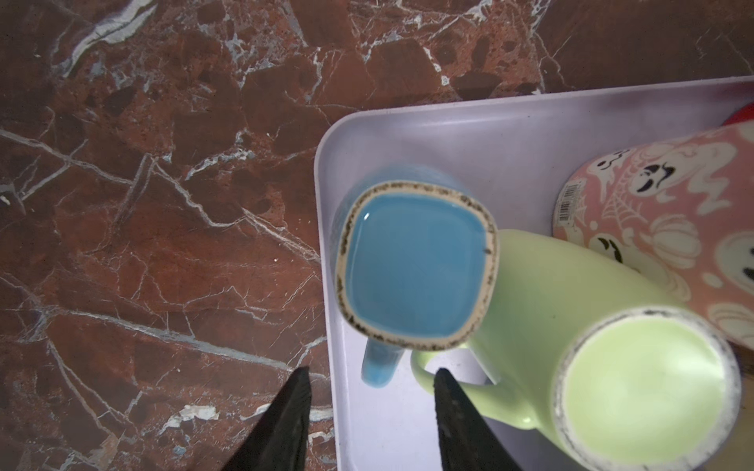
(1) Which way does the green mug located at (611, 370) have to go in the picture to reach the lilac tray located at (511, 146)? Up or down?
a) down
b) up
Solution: b) up
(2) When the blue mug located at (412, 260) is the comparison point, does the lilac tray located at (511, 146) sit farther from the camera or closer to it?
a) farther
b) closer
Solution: a) farther
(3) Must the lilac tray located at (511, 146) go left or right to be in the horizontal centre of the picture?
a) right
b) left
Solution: b) left
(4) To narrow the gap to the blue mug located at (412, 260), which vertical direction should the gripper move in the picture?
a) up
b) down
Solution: a) up
